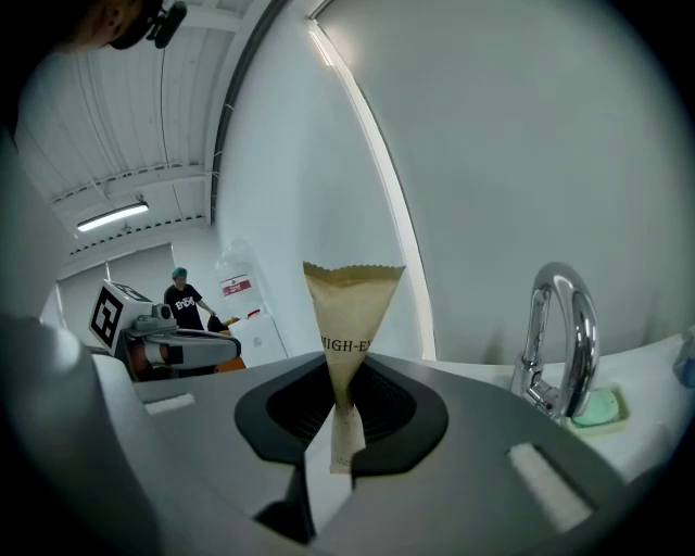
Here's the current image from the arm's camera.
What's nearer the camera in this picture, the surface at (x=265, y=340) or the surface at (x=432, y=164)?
surface at (x=432, y=164)
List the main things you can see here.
Gripper, brown packet, tap, basin, green soap-like item, person, ceiling light
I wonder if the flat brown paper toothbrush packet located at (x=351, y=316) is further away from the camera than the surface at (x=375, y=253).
no
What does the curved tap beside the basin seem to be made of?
It seems to be made of shiny chromed metal.
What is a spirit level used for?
Checking whether a surface is level
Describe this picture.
A gripper holds a brown paper packet with dark printing near a white basin with a tap, while a person in a black T-shirt stands in the background.
